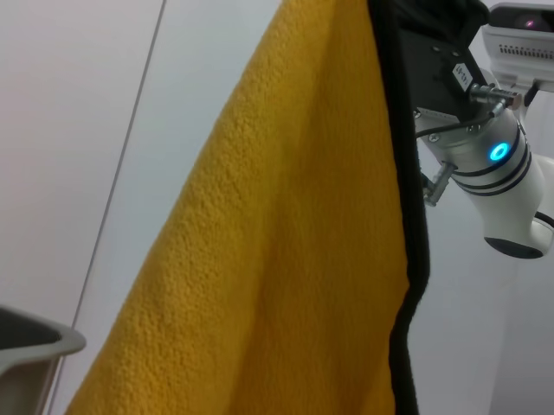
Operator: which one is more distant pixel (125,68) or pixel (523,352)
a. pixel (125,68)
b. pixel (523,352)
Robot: b. pixel (523,352)
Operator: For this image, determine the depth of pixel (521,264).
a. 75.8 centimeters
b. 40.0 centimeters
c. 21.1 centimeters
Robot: a. 75.8 centimeters
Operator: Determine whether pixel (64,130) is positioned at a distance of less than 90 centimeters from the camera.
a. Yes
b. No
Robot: a. Yes
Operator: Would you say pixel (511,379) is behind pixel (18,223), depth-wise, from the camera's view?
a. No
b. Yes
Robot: b. Yes
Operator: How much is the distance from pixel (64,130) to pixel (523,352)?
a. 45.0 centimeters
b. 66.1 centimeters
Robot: b. 66.1 centimeters
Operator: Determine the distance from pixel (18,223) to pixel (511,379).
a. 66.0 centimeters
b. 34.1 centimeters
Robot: a. 66.0 centimeters
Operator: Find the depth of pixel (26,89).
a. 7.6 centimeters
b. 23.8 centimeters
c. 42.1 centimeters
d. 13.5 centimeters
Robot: c. 42.1 centimeters
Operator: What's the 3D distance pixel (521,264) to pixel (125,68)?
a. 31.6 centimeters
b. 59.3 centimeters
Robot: b. 59.3 centimeters
